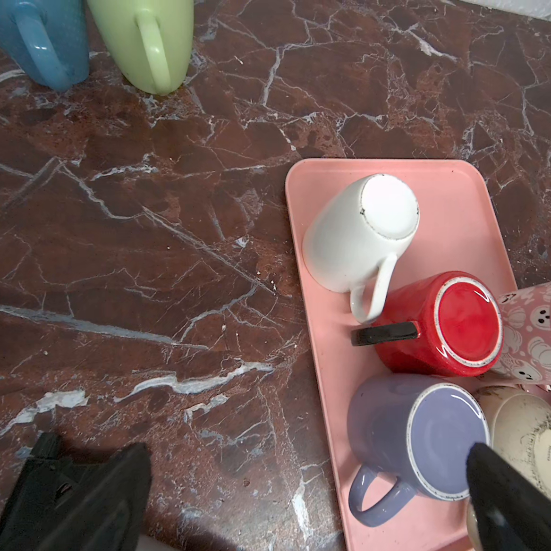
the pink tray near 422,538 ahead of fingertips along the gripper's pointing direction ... 10.2 cm
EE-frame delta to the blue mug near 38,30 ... 17.8 cm to the left, 13.3 cm up and 19.9 cm forward
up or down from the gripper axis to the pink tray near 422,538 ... down
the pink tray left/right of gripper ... right
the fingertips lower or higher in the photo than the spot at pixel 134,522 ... higher
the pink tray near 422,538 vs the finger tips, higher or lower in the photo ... lower
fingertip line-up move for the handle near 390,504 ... 5.8 cm to the right and 14.8 cm down
